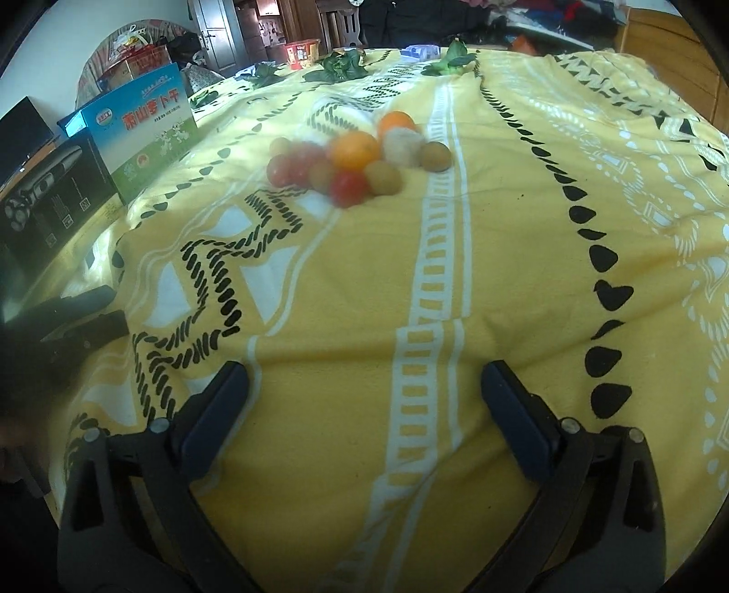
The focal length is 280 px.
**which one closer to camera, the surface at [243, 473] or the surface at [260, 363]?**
The surface at [243, 473]

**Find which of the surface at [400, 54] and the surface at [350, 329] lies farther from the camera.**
The surface at [400, 54]

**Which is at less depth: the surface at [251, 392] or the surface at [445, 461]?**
The surface at [445, 461]

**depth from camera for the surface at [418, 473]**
76 mm

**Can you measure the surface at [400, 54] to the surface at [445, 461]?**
1113 mm

